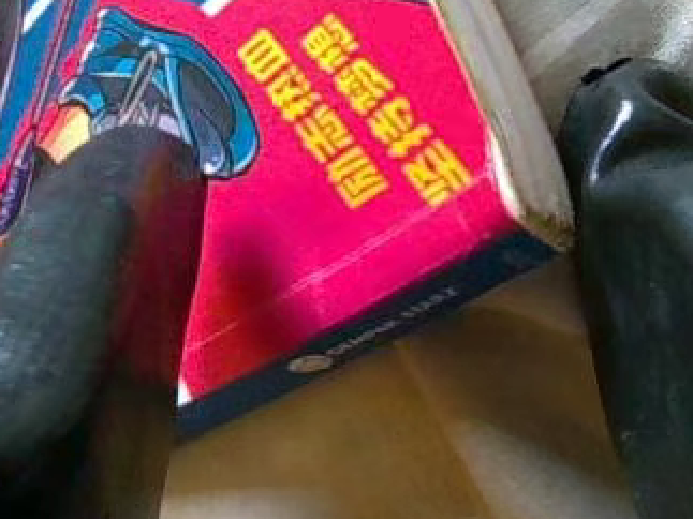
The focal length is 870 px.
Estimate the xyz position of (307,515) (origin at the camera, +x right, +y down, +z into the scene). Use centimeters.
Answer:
(-0.5, 3.4, 11.5)

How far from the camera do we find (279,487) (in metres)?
0.116

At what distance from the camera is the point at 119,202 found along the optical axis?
74 mm

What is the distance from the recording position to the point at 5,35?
152mm

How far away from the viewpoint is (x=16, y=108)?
0.484 feet

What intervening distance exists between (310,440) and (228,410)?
1.1 centimetres

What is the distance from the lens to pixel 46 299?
0.061 metres

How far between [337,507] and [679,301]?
0.060 metres

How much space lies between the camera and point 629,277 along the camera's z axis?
0.256 ft

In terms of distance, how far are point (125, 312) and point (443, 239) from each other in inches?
1.42

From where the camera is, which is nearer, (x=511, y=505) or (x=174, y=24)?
(x=511, y=505)

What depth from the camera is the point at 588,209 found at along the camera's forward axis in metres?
0.085

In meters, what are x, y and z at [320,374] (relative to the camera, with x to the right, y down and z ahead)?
(-0.003, 0.014, 0.107)

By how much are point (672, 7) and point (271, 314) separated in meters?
0.058

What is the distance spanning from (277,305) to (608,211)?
3.9 centimetres

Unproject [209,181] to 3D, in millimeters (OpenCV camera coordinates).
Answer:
(-18, -10, 111)

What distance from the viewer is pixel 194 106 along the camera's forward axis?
0.384 feet

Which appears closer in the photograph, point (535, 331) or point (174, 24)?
point (535, 331)

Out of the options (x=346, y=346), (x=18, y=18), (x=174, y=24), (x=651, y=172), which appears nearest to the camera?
(x=651, y=172)

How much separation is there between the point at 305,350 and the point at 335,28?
38 mm

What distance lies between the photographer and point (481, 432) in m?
0.103

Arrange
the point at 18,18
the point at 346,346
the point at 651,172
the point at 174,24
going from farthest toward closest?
the point at 18,18
the point at 174,24
the point at 346,346
the point at 651,172

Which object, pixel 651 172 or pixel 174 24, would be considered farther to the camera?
pixel 174 24
